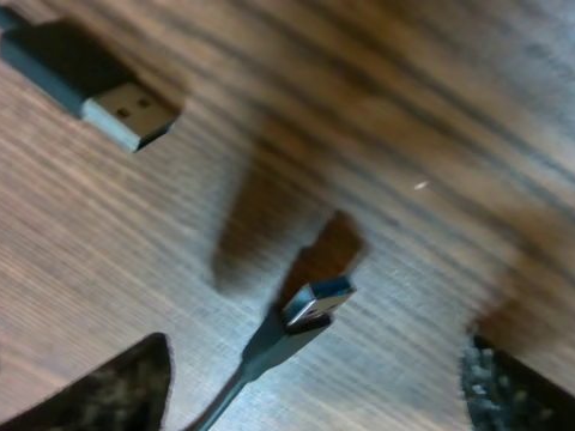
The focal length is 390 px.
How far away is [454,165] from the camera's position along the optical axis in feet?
0.238

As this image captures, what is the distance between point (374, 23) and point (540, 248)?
0.178ft

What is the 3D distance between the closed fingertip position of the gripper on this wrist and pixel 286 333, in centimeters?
0.9

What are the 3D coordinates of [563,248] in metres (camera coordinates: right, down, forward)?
(0.055, 0.007, 0.073)

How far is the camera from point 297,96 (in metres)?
0.077

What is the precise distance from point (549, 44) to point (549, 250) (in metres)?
0.039

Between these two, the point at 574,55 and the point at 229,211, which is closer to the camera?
the point at 574,55

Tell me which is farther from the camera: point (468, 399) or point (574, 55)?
point (468, 399)

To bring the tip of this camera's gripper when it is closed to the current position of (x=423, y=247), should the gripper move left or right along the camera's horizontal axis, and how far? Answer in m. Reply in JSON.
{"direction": "right", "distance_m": 0.023}

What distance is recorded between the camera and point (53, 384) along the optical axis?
16.2 centimetres

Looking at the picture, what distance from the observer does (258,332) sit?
0.355ft

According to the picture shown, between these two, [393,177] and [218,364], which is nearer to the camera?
[393,177]

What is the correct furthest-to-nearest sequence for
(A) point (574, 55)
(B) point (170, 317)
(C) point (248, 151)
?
(B) point (170, 317), (C) point (248, 151), (A) point (574, 55)

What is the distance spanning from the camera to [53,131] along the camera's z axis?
10.1 centimetres

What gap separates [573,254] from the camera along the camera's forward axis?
0.238 ft

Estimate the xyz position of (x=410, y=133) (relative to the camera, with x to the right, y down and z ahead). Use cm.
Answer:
(2.3, -1.6, 7.3)

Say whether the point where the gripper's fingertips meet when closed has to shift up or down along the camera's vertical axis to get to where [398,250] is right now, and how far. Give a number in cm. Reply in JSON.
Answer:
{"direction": "up", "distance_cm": 2.6}

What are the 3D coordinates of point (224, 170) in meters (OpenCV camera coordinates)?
(-0.014, -0.010, 0.090)

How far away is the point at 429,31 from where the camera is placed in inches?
2.52

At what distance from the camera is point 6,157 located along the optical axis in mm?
111

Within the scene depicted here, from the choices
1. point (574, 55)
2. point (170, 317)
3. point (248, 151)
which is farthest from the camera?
point (170, 317)

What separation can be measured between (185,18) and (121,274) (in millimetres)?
75

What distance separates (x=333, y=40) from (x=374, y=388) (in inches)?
3.54

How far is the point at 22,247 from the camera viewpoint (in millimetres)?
127

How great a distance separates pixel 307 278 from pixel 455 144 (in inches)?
1.85

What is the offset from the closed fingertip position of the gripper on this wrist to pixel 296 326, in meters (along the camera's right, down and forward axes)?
(-0.005, -0.007, 0.001)

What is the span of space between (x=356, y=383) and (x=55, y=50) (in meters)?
0.107
